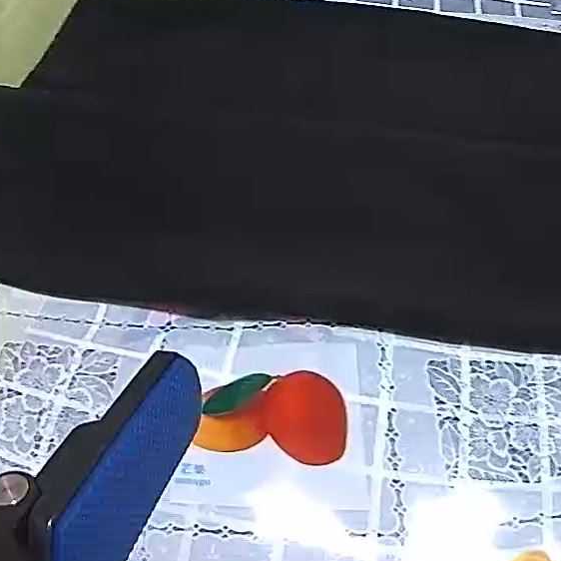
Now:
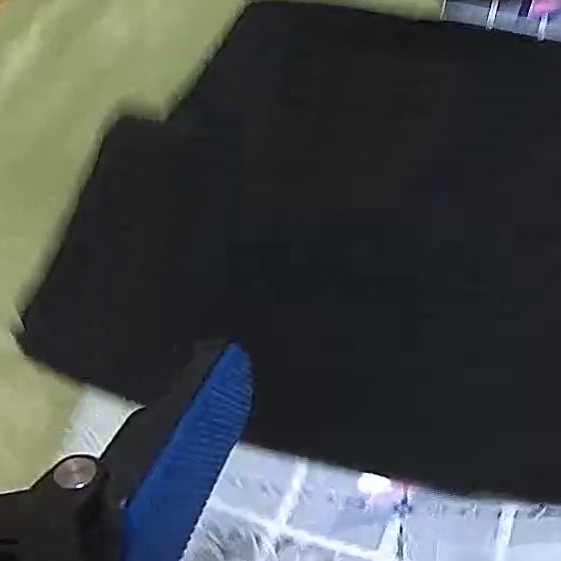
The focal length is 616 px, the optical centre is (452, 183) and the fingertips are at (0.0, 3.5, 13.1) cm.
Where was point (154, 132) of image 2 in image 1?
[10, 95]
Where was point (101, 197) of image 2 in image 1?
out of view
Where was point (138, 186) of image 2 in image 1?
out of view
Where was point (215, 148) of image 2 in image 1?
[50, 103]
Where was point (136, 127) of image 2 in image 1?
out of view
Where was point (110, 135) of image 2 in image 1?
out of view
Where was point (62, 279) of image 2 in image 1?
out of view
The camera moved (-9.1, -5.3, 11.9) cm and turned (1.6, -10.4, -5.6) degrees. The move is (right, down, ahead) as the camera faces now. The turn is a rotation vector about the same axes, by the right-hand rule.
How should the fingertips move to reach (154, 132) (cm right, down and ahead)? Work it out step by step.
Match in image 1: (10, 95)
Lens distortion: too large to triangulate
Depth by eye ≈ 30.0 cm
Right of the camera ≈ -15.9 cm
Down from the camera ≈ -2.8 cm
From the fingertips = (right, down, depth) - fingertips = (-15.9, -2.8, 30.0) - (0.0, 3.5, 13.1) = (-15.9, -6.3, 16.9) cm
Between the fingers? no
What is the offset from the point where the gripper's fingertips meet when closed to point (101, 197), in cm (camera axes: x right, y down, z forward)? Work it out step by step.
Match in image 1: out of view, so can't triangulate
Depth by eye ≈ 27.2 cm
Right of the camera ≈ -17.6 cm
Down from the camera ≈ 0.7 cm
From the fingertips = (right, down, depth) - fingertips = (-17.6, 0.7, 27.2) - (0.0, 3.5, 13.1) = (-17.6, -2.8, 14.1) cm
Between the fingers? no
